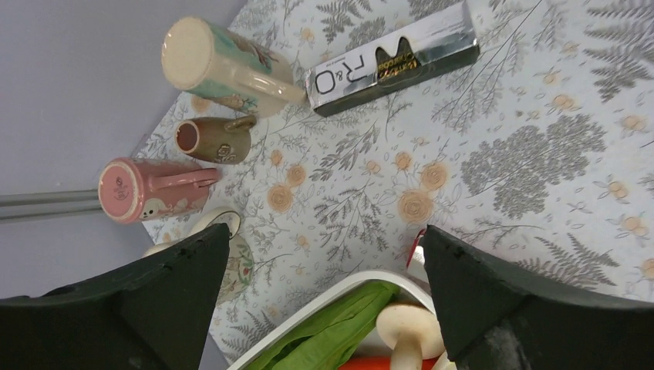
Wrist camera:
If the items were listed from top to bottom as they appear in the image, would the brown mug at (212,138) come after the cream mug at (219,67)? yes
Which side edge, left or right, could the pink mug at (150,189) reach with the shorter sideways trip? left
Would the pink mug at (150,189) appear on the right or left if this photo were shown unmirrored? left
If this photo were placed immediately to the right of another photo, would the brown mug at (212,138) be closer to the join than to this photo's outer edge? yes
